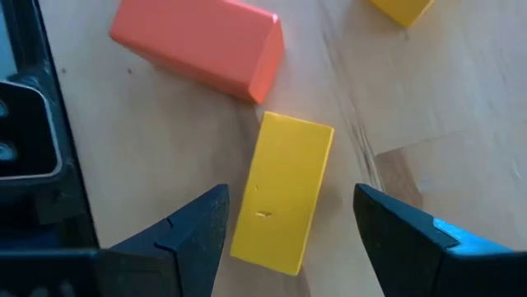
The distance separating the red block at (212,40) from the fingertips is 6.6 centimeters.
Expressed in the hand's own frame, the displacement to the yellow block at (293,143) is 0.1 centimeters left, 2.1 centimeters up and 0.3 centimeters forward.
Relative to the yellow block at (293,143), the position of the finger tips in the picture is lower.
